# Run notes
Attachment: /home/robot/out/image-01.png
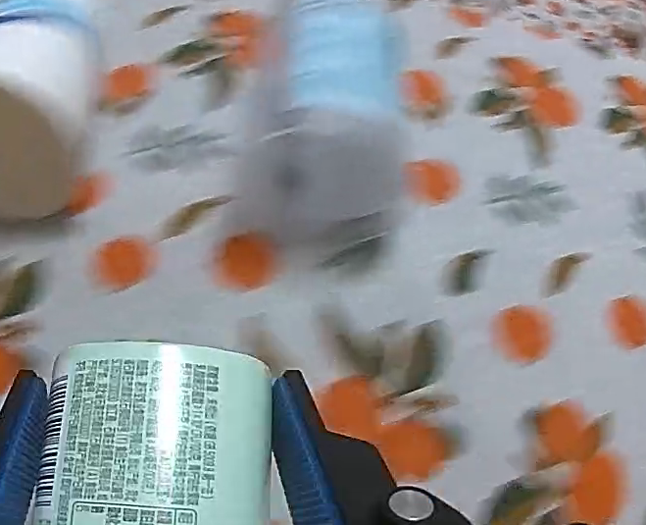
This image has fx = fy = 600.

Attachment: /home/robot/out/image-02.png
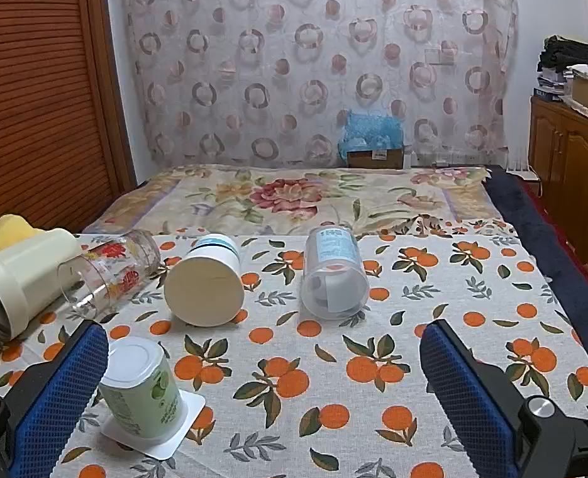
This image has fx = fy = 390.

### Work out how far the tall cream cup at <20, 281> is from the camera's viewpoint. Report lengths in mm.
~309 mm

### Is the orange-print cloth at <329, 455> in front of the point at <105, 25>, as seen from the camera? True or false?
True

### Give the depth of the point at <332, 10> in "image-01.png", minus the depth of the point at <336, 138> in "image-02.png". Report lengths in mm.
-1977 mm

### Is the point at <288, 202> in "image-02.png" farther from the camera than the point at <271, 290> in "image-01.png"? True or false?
True

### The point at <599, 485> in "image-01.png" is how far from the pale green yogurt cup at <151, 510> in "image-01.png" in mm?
~156 mm

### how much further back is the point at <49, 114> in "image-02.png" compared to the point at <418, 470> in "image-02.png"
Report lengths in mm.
~833 mm

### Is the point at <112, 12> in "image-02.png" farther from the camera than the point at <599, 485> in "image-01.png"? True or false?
True

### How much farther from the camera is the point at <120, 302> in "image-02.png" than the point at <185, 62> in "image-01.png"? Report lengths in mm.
119 mm

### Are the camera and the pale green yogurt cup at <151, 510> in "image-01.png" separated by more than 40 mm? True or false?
True

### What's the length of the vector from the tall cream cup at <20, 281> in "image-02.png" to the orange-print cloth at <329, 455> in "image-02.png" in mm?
~317 mm

